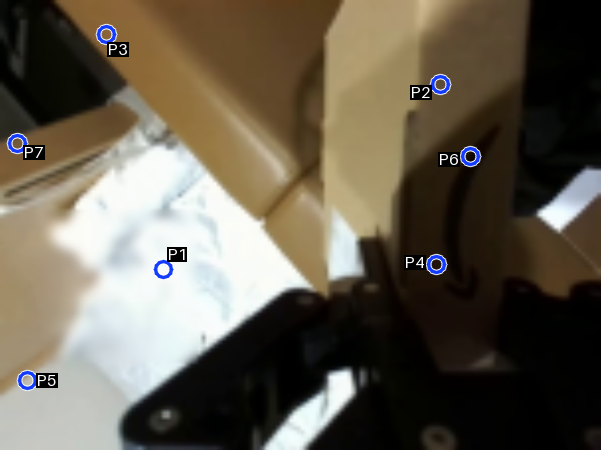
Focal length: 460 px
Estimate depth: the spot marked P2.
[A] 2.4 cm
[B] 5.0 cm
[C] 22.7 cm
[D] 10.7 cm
D

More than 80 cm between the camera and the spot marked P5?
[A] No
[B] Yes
B

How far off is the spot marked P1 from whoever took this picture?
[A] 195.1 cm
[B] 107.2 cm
B

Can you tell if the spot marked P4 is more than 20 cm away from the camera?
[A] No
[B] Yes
A

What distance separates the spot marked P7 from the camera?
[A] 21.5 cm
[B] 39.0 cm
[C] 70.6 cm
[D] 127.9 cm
C

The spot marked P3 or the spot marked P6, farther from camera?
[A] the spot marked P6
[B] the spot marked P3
B

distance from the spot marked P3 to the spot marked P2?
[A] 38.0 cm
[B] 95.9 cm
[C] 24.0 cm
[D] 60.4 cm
D

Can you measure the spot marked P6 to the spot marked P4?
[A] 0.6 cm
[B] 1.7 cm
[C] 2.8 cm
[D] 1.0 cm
C

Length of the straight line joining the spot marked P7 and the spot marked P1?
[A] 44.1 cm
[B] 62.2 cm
A

